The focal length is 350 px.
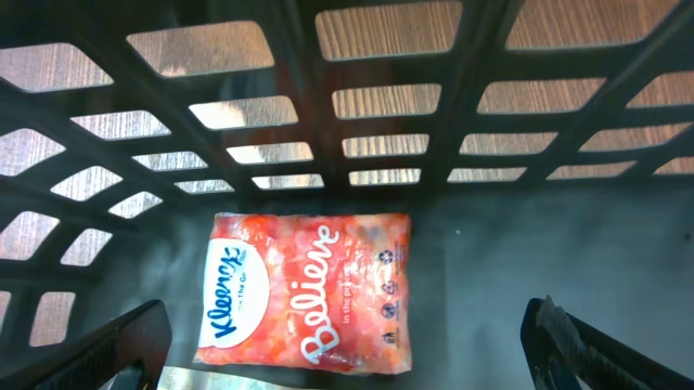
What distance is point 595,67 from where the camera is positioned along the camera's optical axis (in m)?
0.07

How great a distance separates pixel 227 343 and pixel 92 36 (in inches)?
3.65

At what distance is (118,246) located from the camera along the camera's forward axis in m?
0.15

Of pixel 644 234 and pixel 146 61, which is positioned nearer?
pixel 146 61

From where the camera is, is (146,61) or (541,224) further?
(541,224)

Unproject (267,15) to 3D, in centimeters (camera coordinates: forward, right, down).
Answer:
(6.2, -1.4, -3.2)

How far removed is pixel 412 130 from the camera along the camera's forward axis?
0.10 m

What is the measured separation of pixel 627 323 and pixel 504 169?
3.08 inches

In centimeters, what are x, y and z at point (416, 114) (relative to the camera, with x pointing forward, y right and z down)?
(9.2, 1.8, -2.1)

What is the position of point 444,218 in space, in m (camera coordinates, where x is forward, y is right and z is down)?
(0.148, 0.041, 0.009)

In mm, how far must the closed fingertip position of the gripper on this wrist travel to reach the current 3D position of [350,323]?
18

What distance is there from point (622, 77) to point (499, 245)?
3.20 inches

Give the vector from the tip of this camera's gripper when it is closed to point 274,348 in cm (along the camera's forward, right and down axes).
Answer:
(1.7, -2.2, 1.5)

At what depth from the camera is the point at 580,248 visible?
0.461ft

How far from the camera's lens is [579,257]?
0.14 metres

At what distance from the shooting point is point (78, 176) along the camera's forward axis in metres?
0.11

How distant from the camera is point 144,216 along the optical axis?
5.74 inches

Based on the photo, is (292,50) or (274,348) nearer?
(292,50)

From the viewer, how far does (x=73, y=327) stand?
0.447 ft

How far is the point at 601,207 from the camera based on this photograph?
0.14 meters

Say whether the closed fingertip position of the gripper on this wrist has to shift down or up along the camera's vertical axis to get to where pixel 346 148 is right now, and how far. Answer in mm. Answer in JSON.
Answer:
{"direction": "up", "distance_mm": 48}

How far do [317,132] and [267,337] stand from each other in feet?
0.22

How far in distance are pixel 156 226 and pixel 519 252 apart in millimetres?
155

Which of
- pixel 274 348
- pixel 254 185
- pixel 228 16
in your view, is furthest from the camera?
pixel 254 185

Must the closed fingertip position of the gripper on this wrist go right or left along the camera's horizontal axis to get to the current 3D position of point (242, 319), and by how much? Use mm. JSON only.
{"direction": "left", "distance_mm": 34}

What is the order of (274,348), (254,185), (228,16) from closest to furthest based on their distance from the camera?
1. (228,16)
2. (274,348)
3. (254,185)

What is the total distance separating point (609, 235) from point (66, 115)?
0.19m
